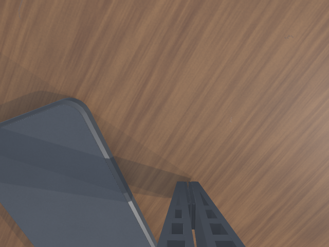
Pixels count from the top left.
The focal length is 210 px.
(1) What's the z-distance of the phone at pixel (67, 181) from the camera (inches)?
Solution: Approximately 4.5 in.
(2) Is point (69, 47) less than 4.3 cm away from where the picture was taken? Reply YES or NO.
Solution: NO.
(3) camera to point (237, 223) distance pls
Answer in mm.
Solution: Approximately 133 mm.
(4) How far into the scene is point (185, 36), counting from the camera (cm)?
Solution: Approximately 9.6 cm.
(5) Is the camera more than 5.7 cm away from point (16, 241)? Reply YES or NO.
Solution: YES.
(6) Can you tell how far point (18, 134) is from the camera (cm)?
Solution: Approximately 10.4 cm.
